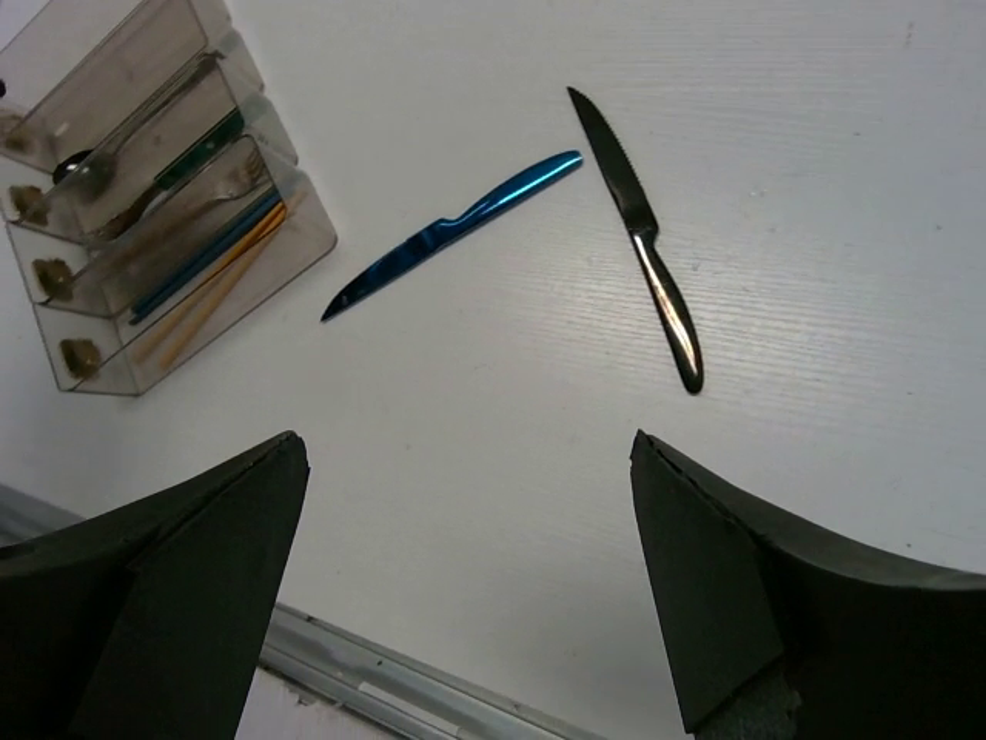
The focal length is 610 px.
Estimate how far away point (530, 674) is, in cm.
36.9
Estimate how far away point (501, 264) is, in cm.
40.4
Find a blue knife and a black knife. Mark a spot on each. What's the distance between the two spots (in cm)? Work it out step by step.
Blue knife: at (535, 178), depth ≈ 39.8 cm
Black knife: at (618, 170), depth ≈ 38.0 cm
Difference across the image ≈ 5.1 cm
Depth difference = 39.8 - 38.0 = 1.8 cm
Total distance = sqrt(difference across the image^2 + depth difference^2) = sqrt(5.1^2 + 1.8^2) = 5.4 cm
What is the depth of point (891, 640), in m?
0.053
